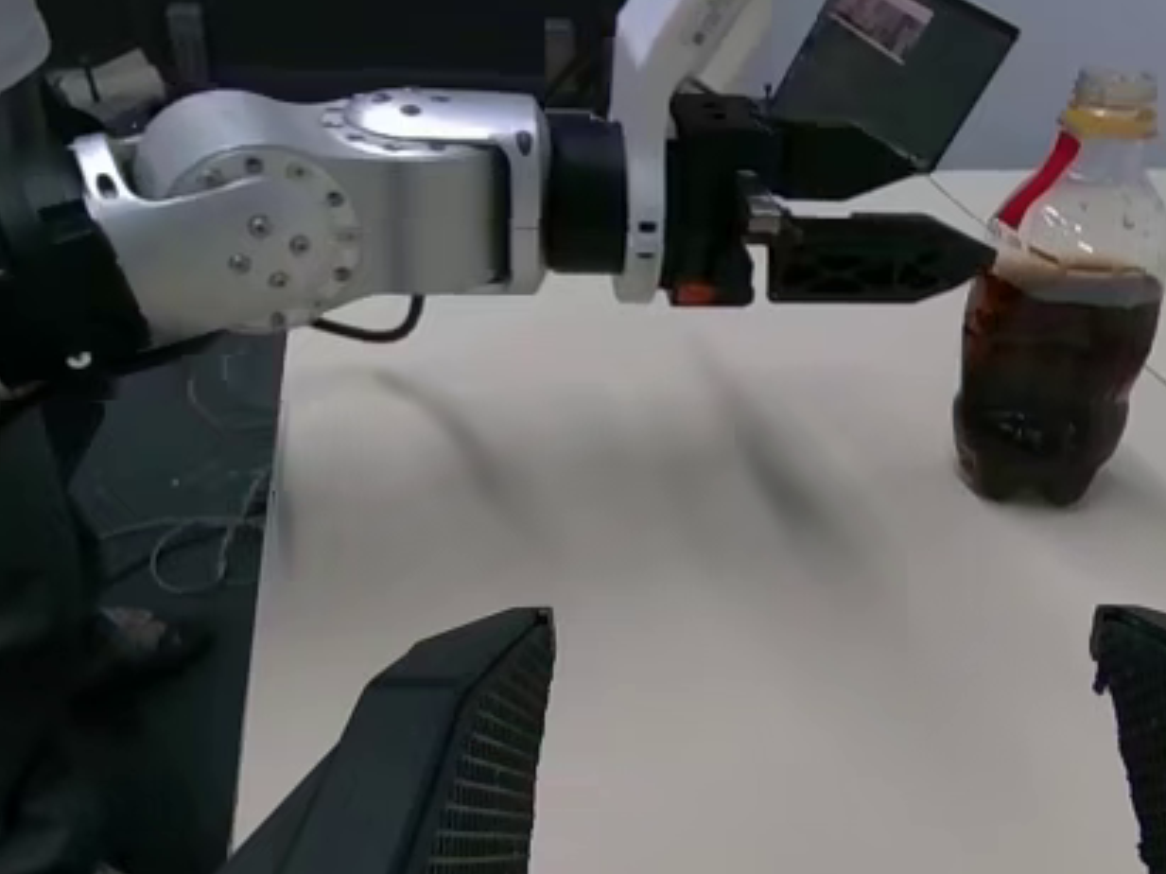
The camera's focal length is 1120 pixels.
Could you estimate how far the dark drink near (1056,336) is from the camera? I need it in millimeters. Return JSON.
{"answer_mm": 368}

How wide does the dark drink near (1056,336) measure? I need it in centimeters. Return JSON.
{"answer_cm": 5.8}

